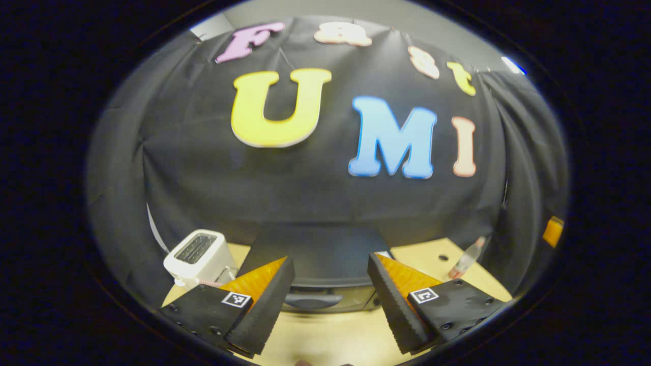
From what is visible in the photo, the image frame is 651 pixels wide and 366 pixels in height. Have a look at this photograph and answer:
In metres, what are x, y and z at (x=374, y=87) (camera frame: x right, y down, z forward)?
(0.171, -0.410, 0.473)

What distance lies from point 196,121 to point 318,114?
18.70 inches

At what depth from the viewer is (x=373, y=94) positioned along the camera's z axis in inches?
18.87

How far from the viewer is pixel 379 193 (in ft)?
1.90

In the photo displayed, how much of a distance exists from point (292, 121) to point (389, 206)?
0.50 metres

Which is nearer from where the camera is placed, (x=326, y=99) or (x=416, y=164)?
(x=326, y=99)

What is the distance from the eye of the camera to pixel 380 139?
52.4 centimetres

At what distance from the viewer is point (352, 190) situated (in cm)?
56.5

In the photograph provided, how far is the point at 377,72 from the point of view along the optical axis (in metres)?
0.45

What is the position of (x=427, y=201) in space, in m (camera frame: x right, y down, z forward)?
(0.441, 0.072, 0.612)

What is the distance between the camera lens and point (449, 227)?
2.239ft

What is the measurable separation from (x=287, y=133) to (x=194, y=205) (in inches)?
20.91

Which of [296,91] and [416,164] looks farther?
[416,164]

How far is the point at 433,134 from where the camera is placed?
20.51 inches

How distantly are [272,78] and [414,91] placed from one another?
0.55 m

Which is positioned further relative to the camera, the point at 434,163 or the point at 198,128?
the point at 434,163

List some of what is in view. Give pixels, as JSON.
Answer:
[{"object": "shut oven", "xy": [325, 285]}, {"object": "handle", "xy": [311, 300]}, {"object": "counter", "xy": [331, 340]}]

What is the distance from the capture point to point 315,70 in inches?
17.16
